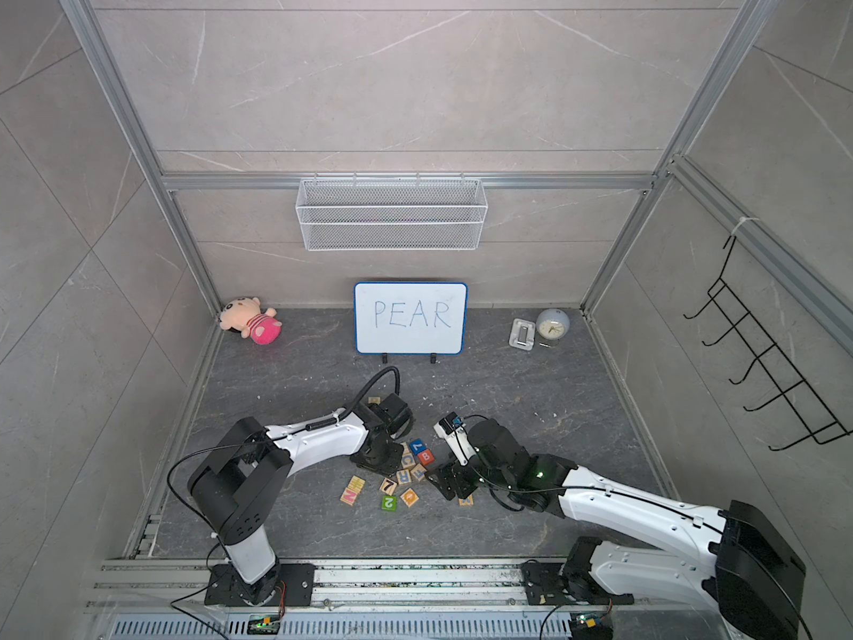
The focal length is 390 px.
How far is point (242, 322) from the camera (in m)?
1.112
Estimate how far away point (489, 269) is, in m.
1.159
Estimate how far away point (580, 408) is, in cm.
100.7
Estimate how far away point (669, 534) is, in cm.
46.2
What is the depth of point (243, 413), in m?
0.994
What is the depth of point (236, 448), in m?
0.485
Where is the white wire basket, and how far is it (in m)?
(448, 216), 0.904 m
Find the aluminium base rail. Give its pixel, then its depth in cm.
(356, 599), 74.5 cm
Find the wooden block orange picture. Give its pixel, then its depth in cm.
(410, 497), 84.7 cm
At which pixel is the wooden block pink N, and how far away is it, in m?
(349, 496), 0.856 m
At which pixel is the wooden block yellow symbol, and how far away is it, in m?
(355, 483), 0.867 m
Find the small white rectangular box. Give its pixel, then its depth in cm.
(521, 335), 114.4 cm
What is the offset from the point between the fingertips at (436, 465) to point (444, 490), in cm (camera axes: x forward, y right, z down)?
-9.3, 0.4, 1.5
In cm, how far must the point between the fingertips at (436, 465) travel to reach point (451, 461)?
9.8
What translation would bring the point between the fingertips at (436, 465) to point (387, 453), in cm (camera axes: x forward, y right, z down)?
-2.3, -10.2, -3.3
